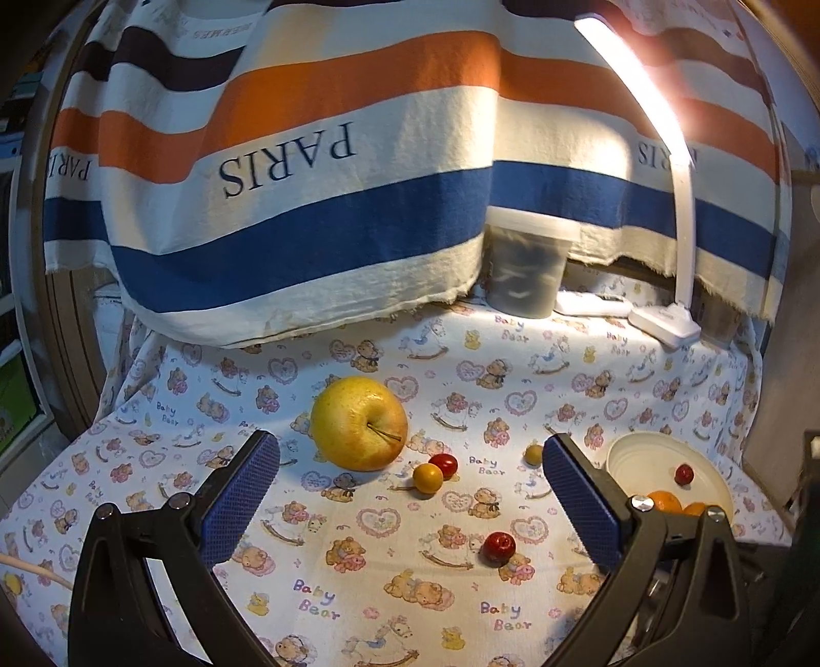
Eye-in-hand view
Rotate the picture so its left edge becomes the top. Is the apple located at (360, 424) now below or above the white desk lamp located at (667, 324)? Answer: above
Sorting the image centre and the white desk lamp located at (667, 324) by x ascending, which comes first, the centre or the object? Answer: the centre
